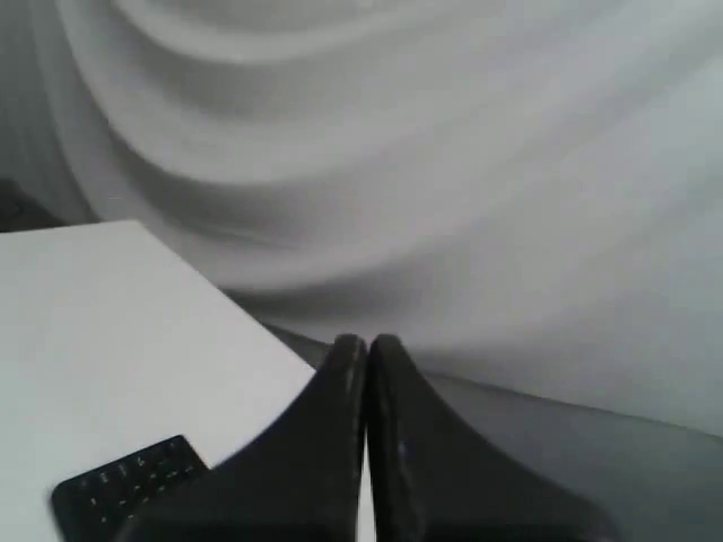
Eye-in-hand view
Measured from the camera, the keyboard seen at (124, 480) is 23 inches away.
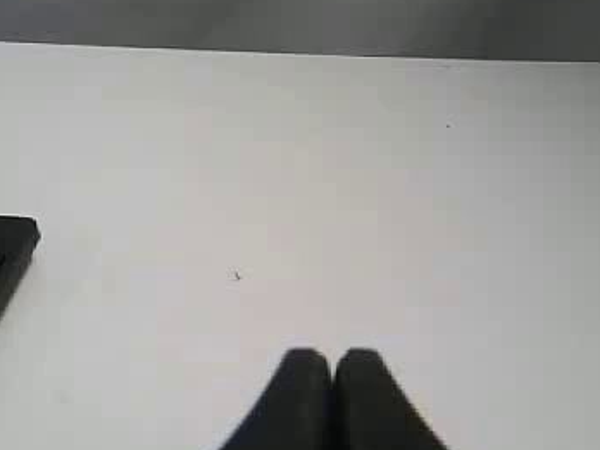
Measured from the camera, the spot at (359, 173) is 20 inches away.
